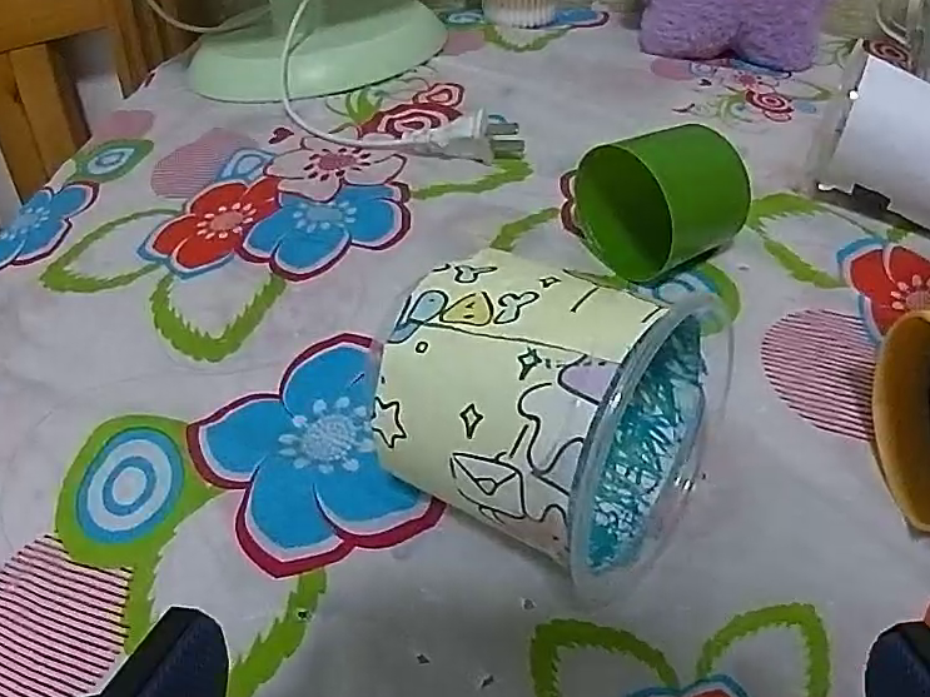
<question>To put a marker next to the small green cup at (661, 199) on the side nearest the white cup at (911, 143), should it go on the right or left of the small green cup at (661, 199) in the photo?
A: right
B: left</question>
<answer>A</answer>
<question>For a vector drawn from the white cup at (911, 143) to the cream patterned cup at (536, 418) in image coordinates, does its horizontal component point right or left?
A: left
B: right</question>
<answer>A</answer>
